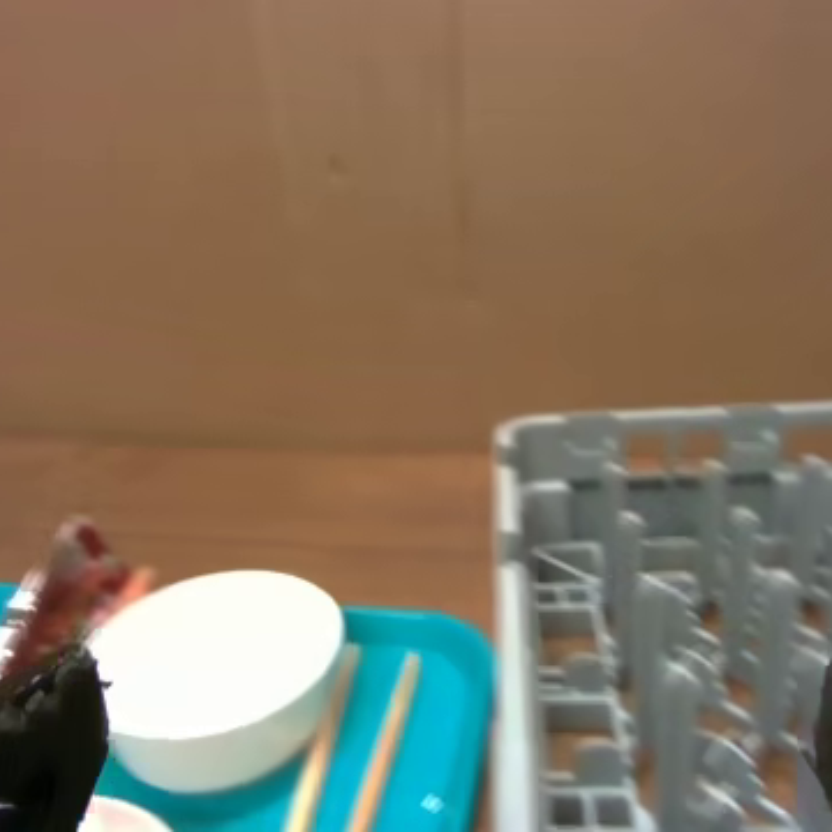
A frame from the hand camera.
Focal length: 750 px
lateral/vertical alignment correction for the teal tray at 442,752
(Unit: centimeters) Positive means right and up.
[-0.8, -21.3]

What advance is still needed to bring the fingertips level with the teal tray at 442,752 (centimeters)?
17.6

